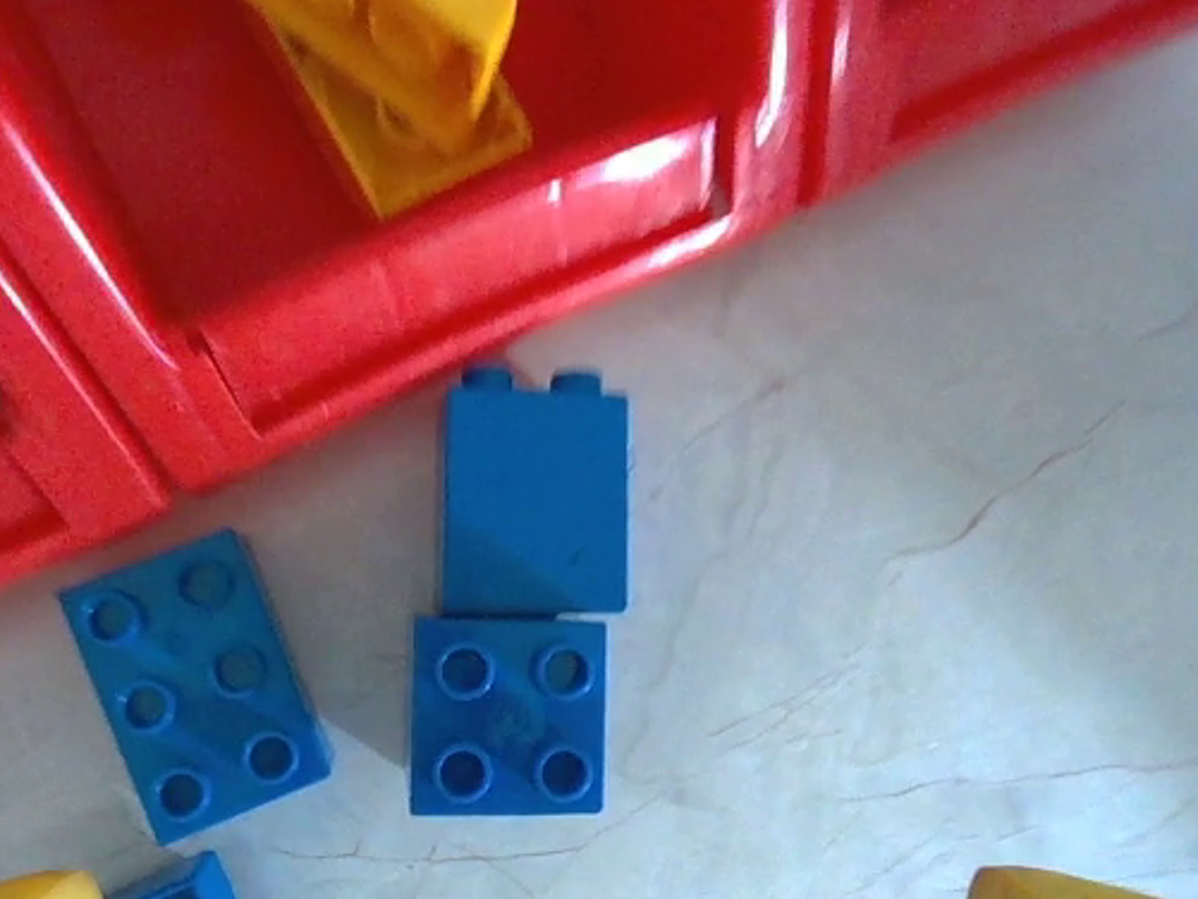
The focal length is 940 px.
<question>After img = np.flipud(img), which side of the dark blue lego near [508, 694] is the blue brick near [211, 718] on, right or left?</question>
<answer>left</answer>
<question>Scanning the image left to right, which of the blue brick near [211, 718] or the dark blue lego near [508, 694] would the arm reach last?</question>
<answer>the dark blue lego</answer>
